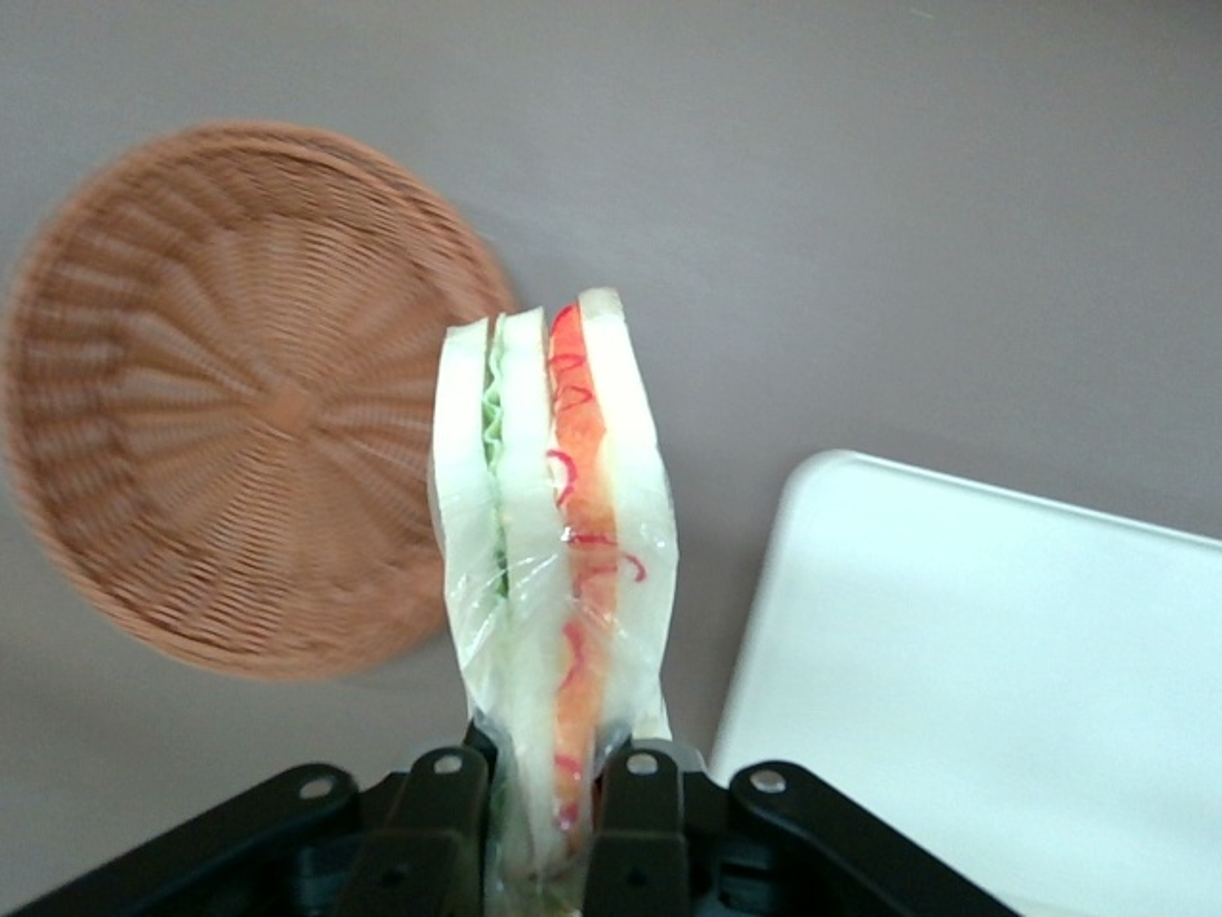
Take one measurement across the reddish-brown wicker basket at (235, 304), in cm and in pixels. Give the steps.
Real span ≈ 29.0 cm
Edge pixels: (183, 660), (300, 129)
Span in pixels = √((300 - 183)² + (660 - 129)²) = 544 px
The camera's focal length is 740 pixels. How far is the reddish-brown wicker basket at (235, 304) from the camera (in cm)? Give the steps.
Depth = focal length · real span / span in pixels = 740 · 29.0 / 544 = 39.4 cm
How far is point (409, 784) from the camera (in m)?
0.111
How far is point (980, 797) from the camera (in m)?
0.454
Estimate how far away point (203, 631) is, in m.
0.412
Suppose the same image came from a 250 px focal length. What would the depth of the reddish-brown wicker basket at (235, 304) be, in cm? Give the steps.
Depth = focal length · real span / span in pixels = 250 · 29.0 / 544 = 13.3 cm
